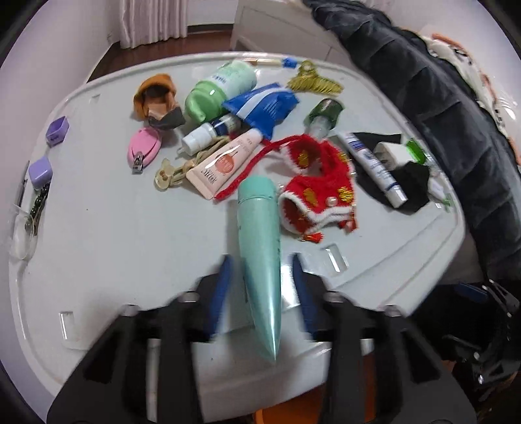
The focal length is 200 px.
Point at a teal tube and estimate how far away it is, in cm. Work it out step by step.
Pixel: (258, 248)
Opposite edges: (242, 268), (280, 267)
Span in the image = √((280 − 242)² + (268 − 267)²) = 38 px
Real span ≈ 2.3 cm
Depth = focal length × real span ÷ span in the image = 200 × 2.3 ÷ 38 = 12.1 cm
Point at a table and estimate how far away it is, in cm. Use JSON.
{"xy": [113, 245], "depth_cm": 12.1}
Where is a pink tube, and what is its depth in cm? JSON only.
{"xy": [224, 163], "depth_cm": 16.0}
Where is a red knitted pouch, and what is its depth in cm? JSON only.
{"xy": [320, 186], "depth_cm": 15.1}
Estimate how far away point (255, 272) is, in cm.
11.1
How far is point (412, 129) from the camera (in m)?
0.293
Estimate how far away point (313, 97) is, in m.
0.257
